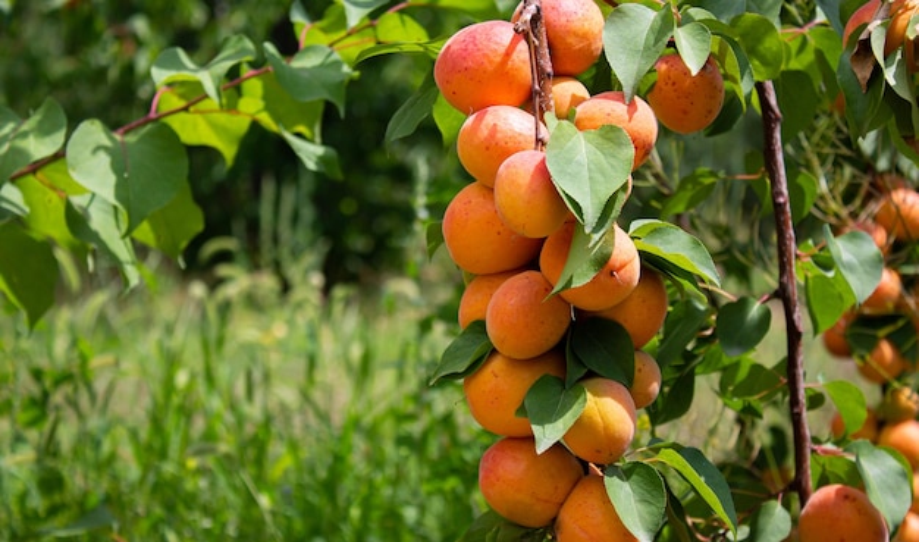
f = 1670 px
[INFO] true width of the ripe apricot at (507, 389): 5 cm
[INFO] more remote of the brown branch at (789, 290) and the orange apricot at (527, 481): the brown branch
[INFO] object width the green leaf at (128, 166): 6 cm
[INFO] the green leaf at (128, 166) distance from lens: 90 cm
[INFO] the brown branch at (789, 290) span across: 1 cm
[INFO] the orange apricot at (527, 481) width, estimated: 4 cm
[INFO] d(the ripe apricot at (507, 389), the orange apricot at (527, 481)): 4 cm
